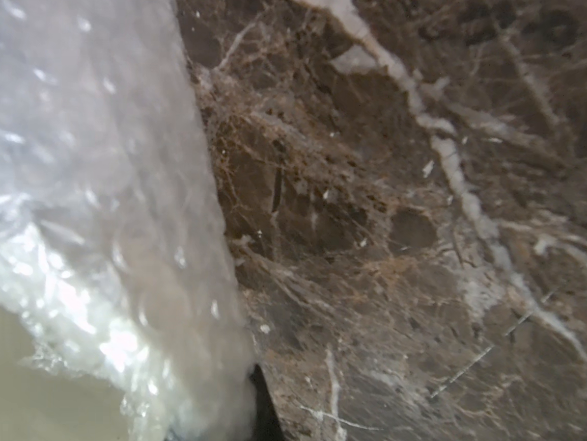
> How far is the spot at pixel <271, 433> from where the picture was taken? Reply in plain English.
Looks like 73mm.
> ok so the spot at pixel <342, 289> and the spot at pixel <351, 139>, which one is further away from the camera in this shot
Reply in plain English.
The spot at pixel <342, 289> is the more distant one.
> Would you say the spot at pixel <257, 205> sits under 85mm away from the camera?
Nope
